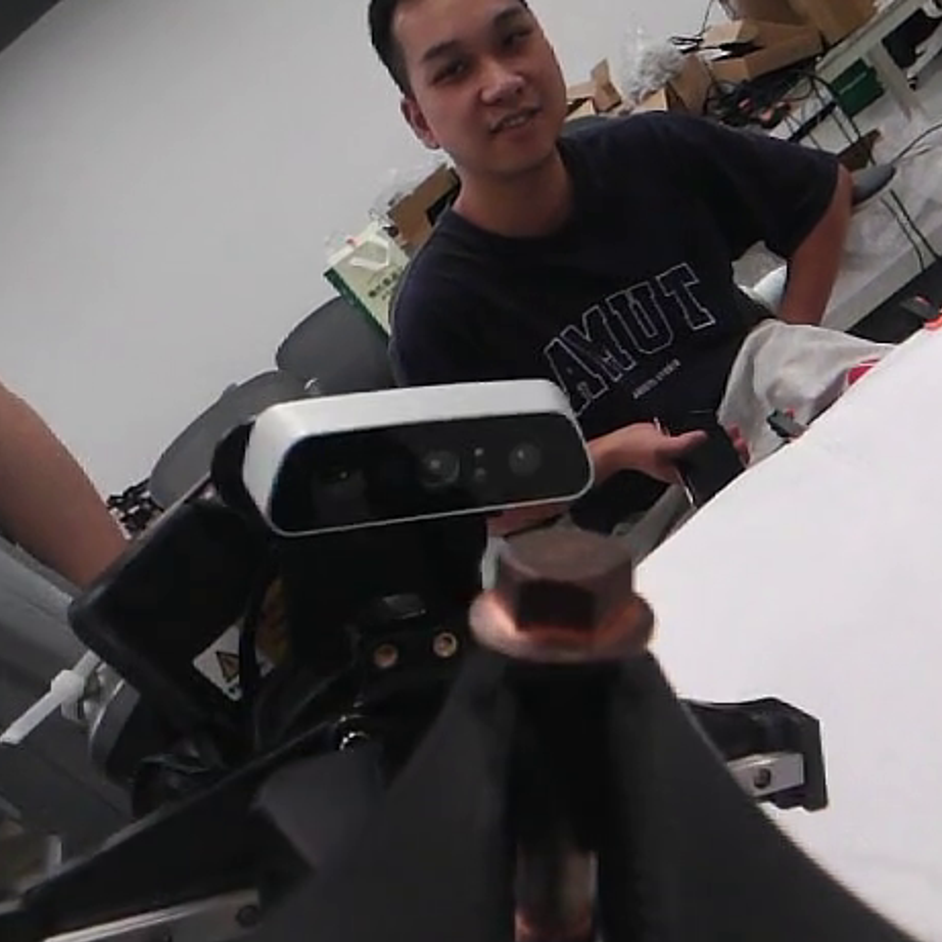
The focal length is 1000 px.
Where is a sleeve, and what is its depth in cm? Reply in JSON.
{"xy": [765, 184], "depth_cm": 122.1}
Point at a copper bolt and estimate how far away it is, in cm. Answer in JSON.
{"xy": [564, 603], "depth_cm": 10.2}
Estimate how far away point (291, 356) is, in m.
3.458
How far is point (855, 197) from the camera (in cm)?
130.6
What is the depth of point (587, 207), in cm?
114.9
